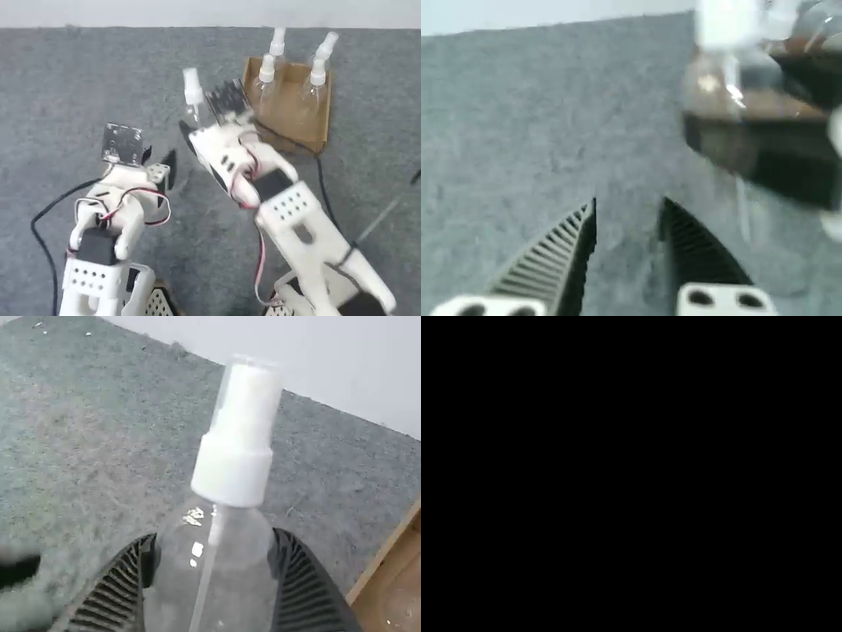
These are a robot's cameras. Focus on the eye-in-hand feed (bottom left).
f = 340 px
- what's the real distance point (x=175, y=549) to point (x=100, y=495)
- My estimate is 30.3 cm.
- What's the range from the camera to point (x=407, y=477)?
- Maybe 43.5 cm.
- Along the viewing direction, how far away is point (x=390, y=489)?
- 42.4 cm or so.
